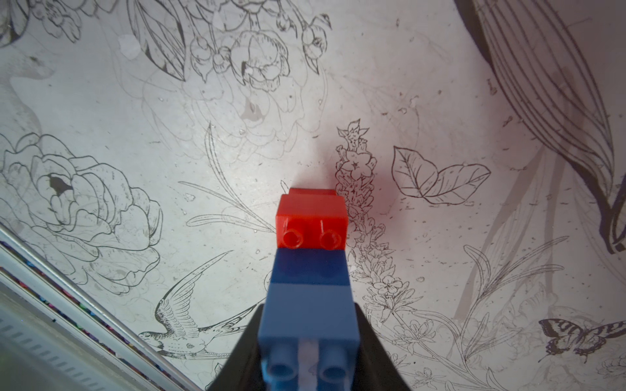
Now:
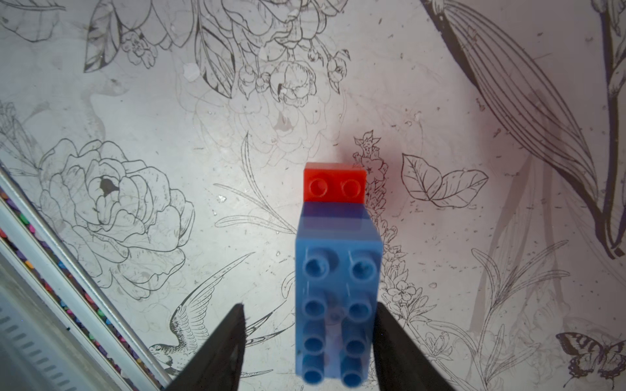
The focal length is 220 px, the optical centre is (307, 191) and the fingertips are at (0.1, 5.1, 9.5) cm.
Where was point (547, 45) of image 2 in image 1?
[587, 8]
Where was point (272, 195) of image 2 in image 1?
[245, 192]
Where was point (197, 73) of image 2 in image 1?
[137, 48]
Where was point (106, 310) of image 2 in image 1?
[87, 304]
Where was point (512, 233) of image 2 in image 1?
[509, 229]
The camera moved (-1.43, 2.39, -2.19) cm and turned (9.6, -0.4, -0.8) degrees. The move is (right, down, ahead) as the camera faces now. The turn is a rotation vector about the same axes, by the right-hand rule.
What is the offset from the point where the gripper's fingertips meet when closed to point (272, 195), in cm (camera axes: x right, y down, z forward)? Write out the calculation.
Match in image 1: (245, 192)
Lens distortion: small
Without the rotation = (245, 192) rotated by (-9.6, 0.4, 0.8) degrees = (245, 228)
Disparity in y = 228 - 195 = 33 px
Pixels from centre = 228 - 191 = 37 px
Depth = (focal length * move down - pixels from centre * move ahead) / disparity = (220 * 2.39 - 37 * (-2.19)) / 33 = (525.8 - (-81.03)) / 33 = 606.83 / 33 = 18.4 cm
Right of the camera ~ -3.0 cm
Down from the camera ~ 0.2 cm
From the fingertips = (right, down, depth) - fingertips = (-3.0, 0.2, 18.4) - (0.1, 5.1, 9.5) = (-3.1, -4.9, 8.9) cm
Would closing now pinch that exact spot? no
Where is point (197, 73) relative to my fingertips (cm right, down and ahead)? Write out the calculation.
Match in image 1: (137, 48)
Lens distortion: small
Without the rotation = (137, 48) rotated by (-9.6, 0.4, 0.8) degrees = (156, 94)
Disparity in x = 156 - 197 = -41 px
Pixels from centre = 156 - 307 = -151 px
Depth = (focal length * move right - pixels from centre * move ahead) / disparity = (220 * (-1.43) - (-151) * (-2.19)) / (-41) = (-314.6 - 330.69) / (-41) = -645.29 / (-41) = 15.7 cm
Right of the camera ~ -7.8 cm
Down from the camera ~ -7.8 cm
From the fingertips = (right, down, depth) - fingertips = (-7.8, -7.8, 15.7) - (0.1, 5.1, 9.5) = (-7.9, -12.9, 6.2) cm
Would closing now pinch that exact spot? no
